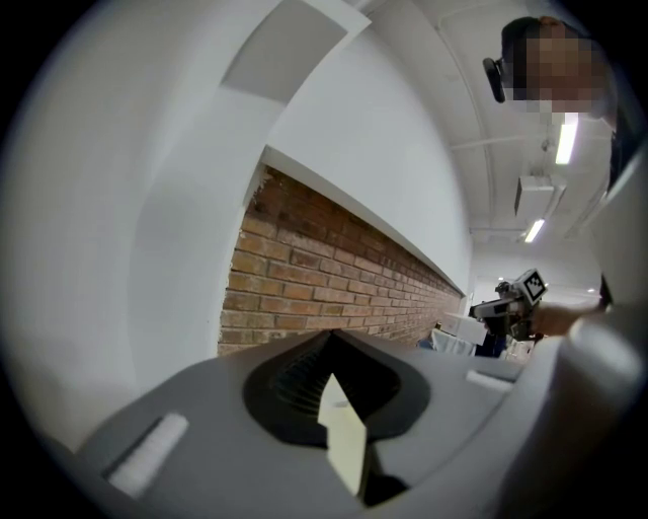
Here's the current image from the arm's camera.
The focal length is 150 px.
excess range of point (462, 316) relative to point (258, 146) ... 121.9 centimeters.
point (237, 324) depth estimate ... 40.3 centimeters.
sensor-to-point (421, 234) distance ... 77.7 centimeters.
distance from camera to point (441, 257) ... 110.2 centimeters.
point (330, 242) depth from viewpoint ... 59.0 centimeters.
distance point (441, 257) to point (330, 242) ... 107.8 centimeters.
